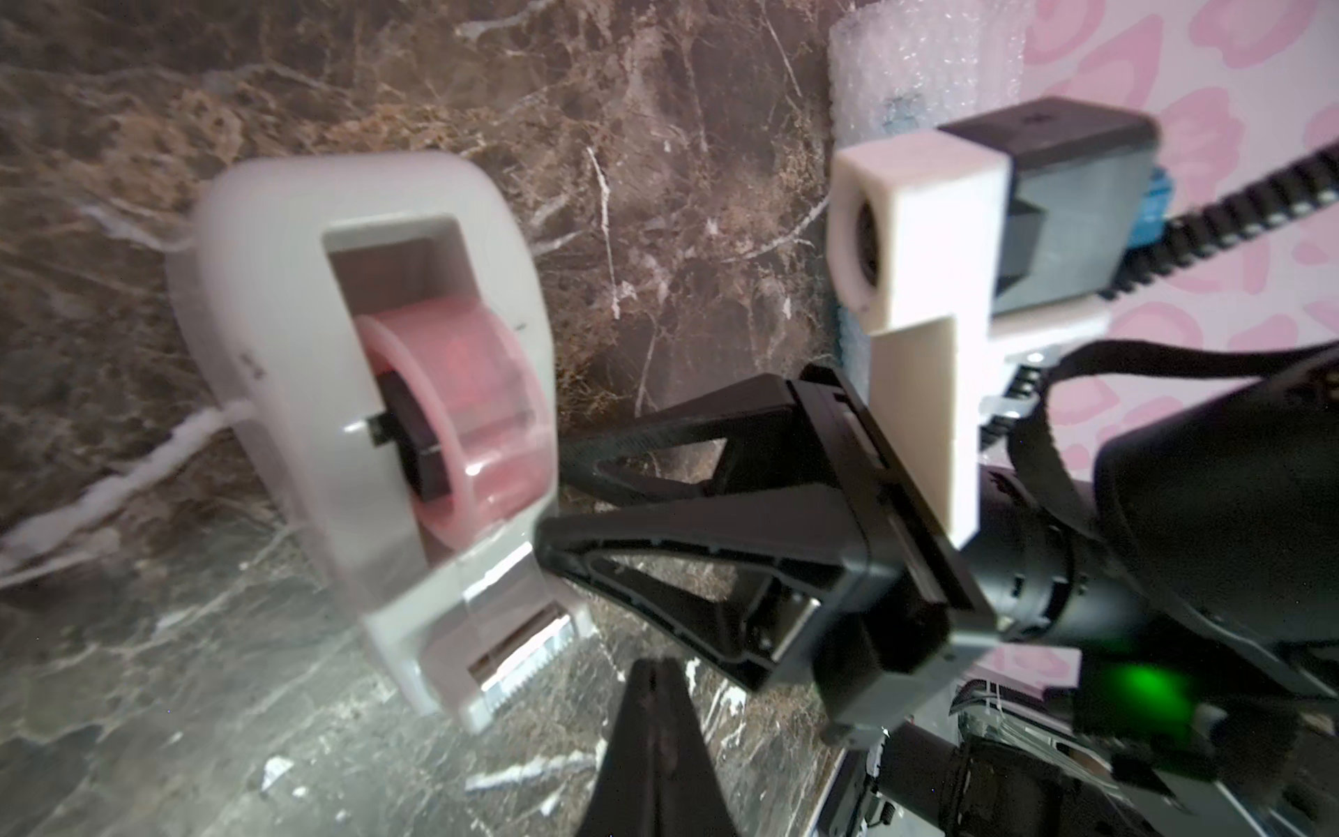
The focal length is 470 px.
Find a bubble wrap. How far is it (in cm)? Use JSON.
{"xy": [923, 59], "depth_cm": 24.3}
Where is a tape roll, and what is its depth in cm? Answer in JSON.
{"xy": [443, 341], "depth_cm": 8.3}
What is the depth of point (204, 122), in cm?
9.6
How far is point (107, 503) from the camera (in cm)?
9.1
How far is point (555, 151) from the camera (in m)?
0.154
